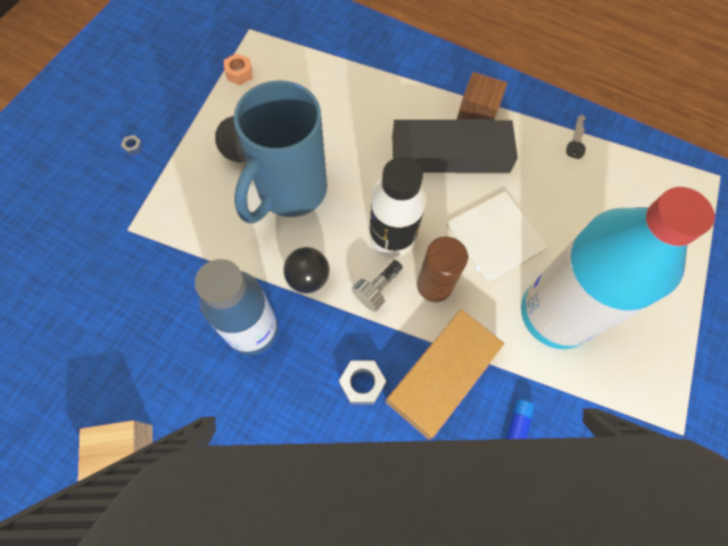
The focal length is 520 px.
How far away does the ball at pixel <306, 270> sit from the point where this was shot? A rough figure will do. 423 mm
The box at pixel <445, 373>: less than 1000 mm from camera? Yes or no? yes
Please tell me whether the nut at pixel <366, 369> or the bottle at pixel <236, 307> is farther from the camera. the nut
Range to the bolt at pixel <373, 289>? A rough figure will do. 428 mm
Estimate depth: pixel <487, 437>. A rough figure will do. 415 mm
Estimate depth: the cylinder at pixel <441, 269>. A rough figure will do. 392 mm
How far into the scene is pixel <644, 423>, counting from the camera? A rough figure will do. 422 mm
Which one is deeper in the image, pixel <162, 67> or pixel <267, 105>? pixel <162, 67>
